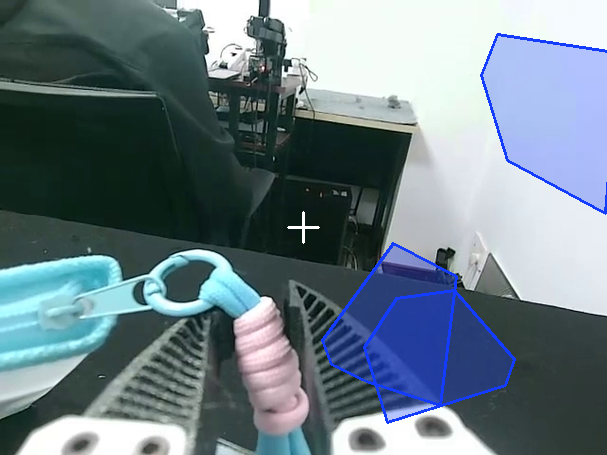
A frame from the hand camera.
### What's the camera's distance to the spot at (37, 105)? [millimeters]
533 mm.

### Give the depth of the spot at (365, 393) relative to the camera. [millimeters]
86 mm.

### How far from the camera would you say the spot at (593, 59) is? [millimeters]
937 mm.

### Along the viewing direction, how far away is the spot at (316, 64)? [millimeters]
1608 mm.

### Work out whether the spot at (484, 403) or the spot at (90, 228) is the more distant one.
The spot at (90, 228).

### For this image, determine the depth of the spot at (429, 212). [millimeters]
1683 mm.

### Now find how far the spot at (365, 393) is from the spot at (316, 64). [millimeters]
1649 mm.

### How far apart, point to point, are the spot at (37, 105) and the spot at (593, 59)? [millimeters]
1072 mm.

